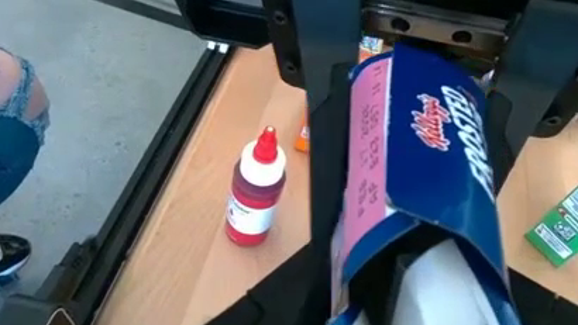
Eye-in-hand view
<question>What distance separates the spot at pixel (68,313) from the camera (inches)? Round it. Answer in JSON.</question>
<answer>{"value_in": 11}</answer>
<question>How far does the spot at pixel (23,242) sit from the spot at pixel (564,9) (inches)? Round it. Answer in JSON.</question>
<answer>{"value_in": 45}</answer>
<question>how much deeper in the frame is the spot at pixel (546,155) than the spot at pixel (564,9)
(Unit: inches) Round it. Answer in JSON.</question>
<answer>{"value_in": 15}</answer>
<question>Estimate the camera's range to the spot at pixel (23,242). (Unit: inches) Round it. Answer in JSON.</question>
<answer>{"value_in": 41}</answer>
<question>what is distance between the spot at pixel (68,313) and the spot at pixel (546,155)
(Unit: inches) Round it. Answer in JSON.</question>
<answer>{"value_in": 19}</answer>
